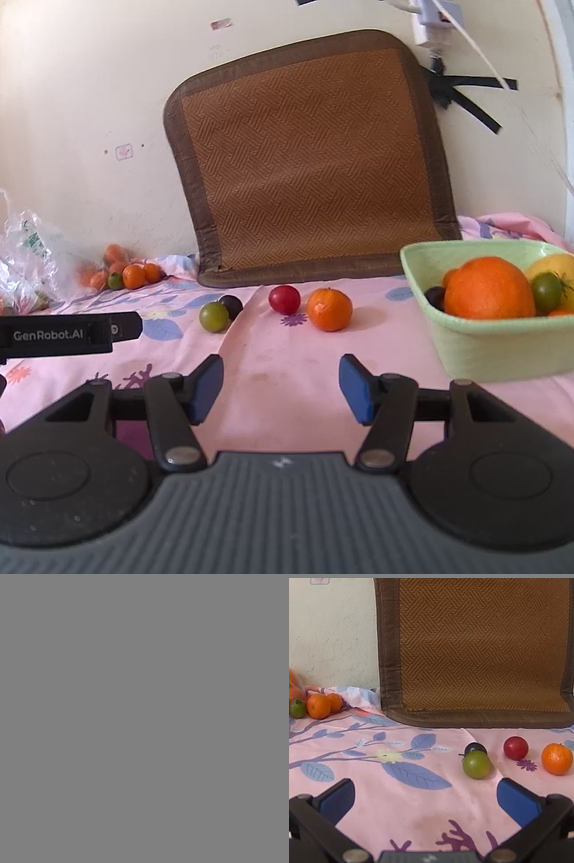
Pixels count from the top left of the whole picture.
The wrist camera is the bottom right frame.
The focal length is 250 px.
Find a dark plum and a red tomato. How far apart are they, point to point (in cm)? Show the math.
Dark plum: at (475, 748), depth ≈ 25.7 cm
Red tomato: at (515, 748), depth ≈ 27.3 cm
Offset in the image plane ≈ 5.1 cm
Depth offset = 27.3 − 25.7 = 1.6 cm
Distance = √(offset in the image plane² + depth offset²) = √(5.1² + 1.6²) = 5.3 cm
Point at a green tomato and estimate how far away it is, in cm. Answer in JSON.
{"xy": [476, 765], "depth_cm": 23.4}
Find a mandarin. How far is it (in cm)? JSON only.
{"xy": [556, 758], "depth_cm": 24.8}
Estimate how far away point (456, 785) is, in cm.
22.8
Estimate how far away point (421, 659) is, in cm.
39.9
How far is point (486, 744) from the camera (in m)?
0.306
